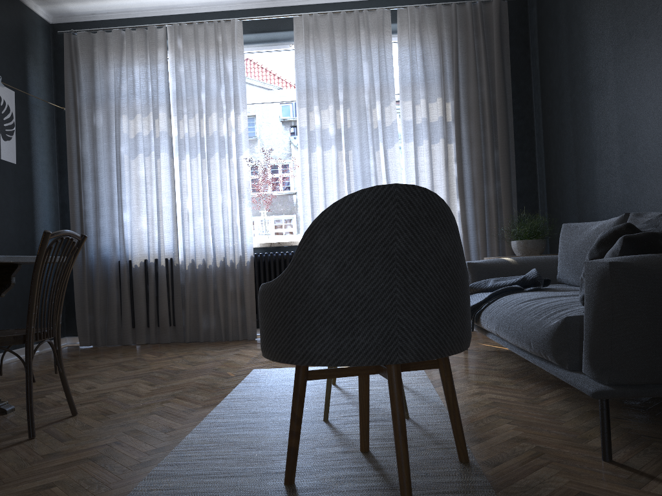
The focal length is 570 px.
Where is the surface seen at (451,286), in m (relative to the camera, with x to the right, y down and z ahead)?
(0.32, 0.08, 1.54)

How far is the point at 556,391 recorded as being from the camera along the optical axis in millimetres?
2560

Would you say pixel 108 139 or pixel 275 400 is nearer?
pixel 275 400

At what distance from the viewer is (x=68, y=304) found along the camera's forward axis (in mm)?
5212

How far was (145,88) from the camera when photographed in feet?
16.5

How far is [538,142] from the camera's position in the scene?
4.93m

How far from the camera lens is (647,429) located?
196cm

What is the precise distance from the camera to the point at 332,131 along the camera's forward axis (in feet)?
16.2

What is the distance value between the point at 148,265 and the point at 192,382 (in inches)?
81.6

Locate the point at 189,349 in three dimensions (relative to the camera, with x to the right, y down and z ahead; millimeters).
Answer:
(-1119, 731, 4522)

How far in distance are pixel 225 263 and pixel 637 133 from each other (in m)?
3.21

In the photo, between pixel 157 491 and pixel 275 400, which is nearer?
pixel 157 491

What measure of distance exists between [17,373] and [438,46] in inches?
161

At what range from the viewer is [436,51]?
4.89 m

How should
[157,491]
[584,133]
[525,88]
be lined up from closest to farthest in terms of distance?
1. [157,491]
2. [584,133]
3. [525,88]

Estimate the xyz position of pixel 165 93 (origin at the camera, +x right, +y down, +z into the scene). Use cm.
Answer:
(-145, -143, 503)

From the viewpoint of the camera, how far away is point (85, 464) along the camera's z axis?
1.89 metres

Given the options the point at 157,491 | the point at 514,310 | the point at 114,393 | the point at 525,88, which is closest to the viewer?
the point at 157,491

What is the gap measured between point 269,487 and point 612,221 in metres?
2.18

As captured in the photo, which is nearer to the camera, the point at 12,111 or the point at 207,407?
the point at 207,407

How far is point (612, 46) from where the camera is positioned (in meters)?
3.45

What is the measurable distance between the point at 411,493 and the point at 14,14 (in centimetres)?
499

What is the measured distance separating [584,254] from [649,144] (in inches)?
27.6
